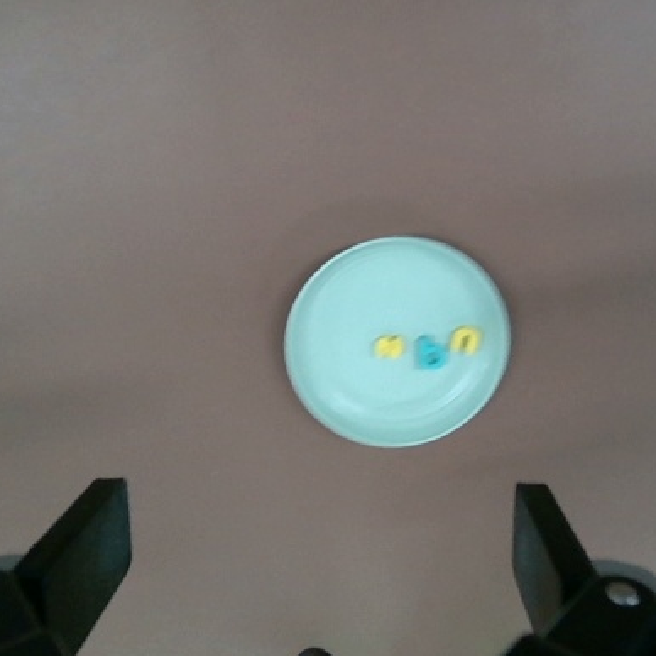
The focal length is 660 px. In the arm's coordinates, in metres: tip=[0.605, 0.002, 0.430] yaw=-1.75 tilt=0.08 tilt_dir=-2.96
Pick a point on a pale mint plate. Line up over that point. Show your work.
Pale mint plate: pixel (403, 291)
Where the gripper would land: (340, 237)
Offset right in the picture ≈ 0.056 m
Offset up in the picture ≈ -0.051 m
Picture right, in the arm's axes = (cos(yaw), sin(yaw)) = (cos(-1.75), sin(-1.75)) = (-0.178, -0.984)
Picture up, in the arm's axes = (-sin(yaw), cos(yaw)) = (0.984, -0.178)
Move = offset right * picture right + offset up * picture up = 0.056 * (-0.178, -0.984) + (-0.051) * (0.984, -0.178) = (-0.060, -0.046) m
New position = tip + move = (0.605, 0.002) + (-0.060, -0.046) = (0.545, -0.044) m
Length of the move = sqrt((-0.060)^2 + (-0.046)^2) = 0.076 m
Already lined up (within 0.02 m)? 0.076 >= 0.02, so no
